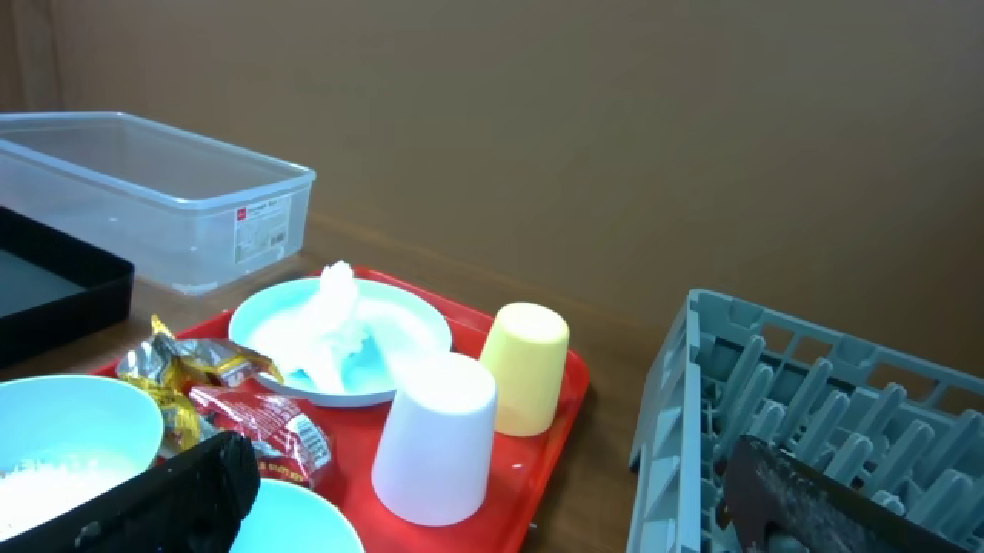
1. If something struck the dark red wrapper on its left as seen in the photo, would the dark red wrapper move toward the middle or the edge of the frame?
A: the edge
B: the middle
B
2. Would it be wrong to say the gripper is to the right of the dark red wrapper in the wrist camera image?
A: no
B: yes
A
